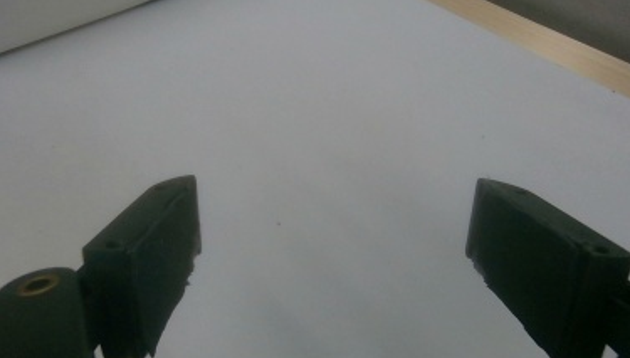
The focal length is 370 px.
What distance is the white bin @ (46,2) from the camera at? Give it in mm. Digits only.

269

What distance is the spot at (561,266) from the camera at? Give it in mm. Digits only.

69

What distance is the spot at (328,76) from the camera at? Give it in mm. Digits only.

283

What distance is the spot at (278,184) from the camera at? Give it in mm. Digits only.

224

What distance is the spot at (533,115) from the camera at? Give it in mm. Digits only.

271

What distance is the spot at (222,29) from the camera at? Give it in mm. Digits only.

311

